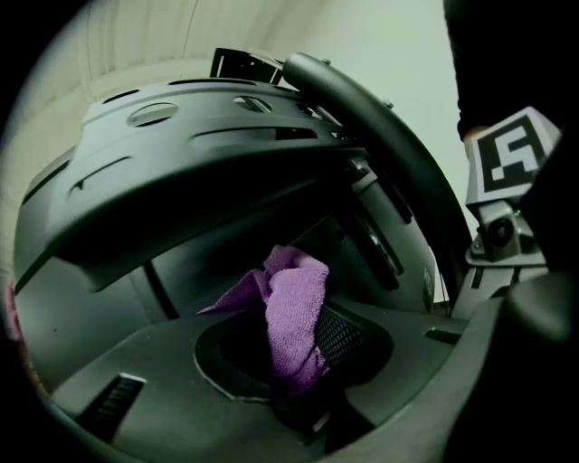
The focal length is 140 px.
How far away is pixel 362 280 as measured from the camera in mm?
137

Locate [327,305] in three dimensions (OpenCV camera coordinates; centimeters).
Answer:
(2.3, 4.6, 7.6)

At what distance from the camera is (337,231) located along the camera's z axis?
0.146 metres

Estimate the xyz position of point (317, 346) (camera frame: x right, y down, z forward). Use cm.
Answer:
(2.0, 8.4, 8.0)

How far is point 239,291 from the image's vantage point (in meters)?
0.089

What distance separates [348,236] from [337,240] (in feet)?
0.058

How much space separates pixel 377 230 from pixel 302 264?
0.135 metres

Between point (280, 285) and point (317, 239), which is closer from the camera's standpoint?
point (280, 285)

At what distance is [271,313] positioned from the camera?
7.7 cm

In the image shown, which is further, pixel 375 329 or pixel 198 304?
pixel 198 304

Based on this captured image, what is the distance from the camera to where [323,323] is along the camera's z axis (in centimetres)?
7.8

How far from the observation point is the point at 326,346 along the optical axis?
2.90 inches

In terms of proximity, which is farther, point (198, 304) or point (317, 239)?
point (317, 239)

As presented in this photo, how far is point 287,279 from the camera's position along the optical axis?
0.284 feet

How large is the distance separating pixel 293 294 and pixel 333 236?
82mm

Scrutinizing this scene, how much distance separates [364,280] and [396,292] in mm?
74

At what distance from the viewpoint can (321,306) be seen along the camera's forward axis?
7.9 cm
